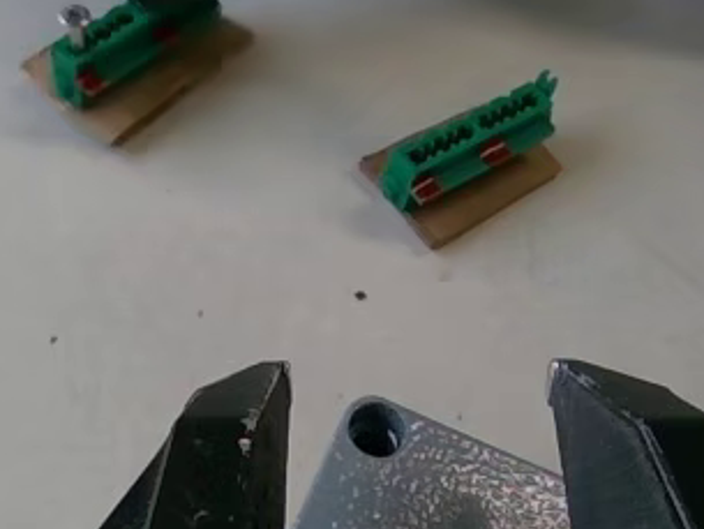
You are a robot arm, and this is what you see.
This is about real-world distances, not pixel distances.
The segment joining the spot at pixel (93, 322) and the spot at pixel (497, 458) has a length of 9.6 cm.
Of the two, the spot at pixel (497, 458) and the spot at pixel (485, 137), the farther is the spot at pixel (485, 137).
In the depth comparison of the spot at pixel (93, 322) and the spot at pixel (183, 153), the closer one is the spot at pixel (93, 322).
